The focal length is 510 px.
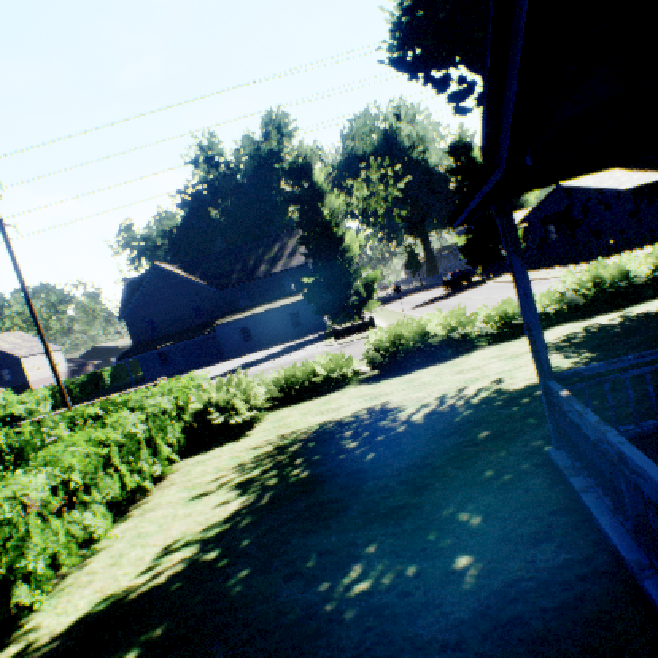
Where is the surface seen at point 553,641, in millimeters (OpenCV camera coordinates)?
(1766, 2452, 3812)

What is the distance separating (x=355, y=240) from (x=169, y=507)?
3584 cm

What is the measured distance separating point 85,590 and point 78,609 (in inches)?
22.2

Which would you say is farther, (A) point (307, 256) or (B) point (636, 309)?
(A) point (307, 256)

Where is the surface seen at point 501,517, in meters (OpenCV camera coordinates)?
(2.05, 2.24, 5.85)

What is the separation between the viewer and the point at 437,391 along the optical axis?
497 inches

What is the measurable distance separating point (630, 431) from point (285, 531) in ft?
16.3

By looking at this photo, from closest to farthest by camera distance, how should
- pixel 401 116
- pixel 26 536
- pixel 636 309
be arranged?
1. pixel 26 536
2. pixel 636 309
3. pixel 401 116

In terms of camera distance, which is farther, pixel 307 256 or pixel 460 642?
pixel 307 256

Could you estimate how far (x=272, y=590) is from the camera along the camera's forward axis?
19.0ft

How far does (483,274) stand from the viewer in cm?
5847

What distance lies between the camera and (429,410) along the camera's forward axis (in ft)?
36.6

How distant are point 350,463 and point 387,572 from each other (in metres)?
3.90

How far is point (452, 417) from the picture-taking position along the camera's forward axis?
33.6 ft

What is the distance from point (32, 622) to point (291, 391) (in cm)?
1096

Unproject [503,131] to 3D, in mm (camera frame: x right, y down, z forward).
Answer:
(940, -1056, 2758)

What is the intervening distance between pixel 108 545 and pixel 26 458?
11129 mm

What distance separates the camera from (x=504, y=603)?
440 centimetres

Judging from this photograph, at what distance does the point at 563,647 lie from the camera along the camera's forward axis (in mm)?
3724

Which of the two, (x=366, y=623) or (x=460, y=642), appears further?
(x=366, y=623)

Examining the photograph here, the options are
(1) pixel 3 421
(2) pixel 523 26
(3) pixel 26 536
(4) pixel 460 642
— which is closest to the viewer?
(2) pixel 523 26

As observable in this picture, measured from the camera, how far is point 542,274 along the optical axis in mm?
37116

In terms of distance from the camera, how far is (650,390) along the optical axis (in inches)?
258
